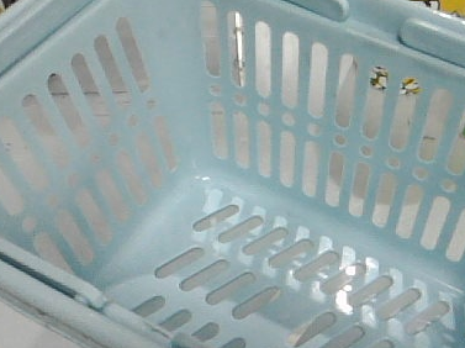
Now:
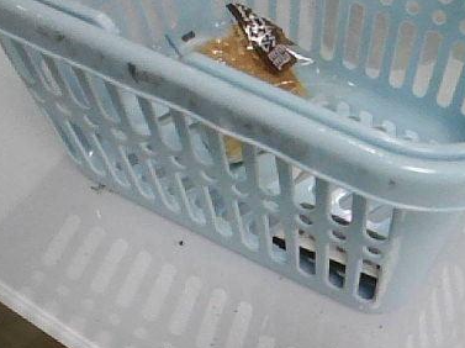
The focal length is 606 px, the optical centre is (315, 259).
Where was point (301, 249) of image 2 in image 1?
out of view
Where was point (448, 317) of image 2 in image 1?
out of view
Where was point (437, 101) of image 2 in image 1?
[446, 256]
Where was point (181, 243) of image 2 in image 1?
out of view
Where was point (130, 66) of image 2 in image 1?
out of view
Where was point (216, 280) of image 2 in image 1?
out of view
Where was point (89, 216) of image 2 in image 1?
out of view
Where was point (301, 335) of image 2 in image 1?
out of view
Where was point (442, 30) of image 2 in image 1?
[451, 196]
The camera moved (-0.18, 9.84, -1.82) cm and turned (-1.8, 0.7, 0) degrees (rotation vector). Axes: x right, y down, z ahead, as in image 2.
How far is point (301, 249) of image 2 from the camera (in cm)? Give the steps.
In image 1: out of view, so can't triangulate
Depth by eye ≈ 35.6 cm
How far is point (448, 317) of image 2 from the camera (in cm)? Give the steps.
In image 1: out of view, so can't triangulate
Depth by eye ≈ 38.7 cm
